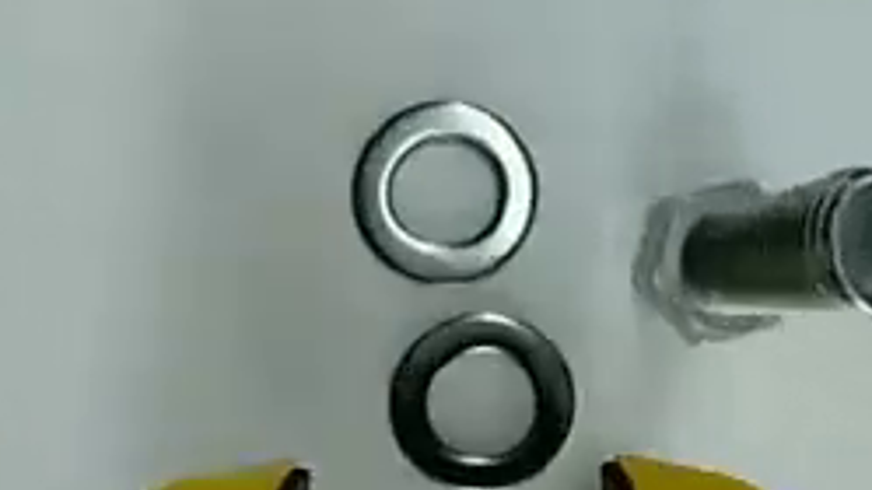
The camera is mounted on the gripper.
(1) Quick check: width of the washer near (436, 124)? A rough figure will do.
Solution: approx. 4 cm
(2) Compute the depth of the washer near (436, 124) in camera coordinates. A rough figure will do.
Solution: approx. 15 cm
